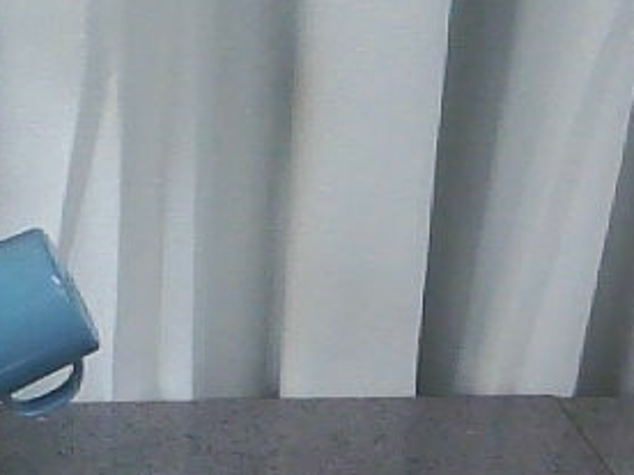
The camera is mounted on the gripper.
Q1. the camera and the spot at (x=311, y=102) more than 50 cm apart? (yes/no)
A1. Yes

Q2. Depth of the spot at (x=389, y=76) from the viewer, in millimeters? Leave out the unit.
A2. 671

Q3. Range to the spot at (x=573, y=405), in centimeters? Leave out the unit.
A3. 78.5

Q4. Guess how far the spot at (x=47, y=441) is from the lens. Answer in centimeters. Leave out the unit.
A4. 68.0

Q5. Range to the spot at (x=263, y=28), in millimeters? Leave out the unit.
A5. 681

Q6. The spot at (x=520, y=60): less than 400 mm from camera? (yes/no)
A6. No

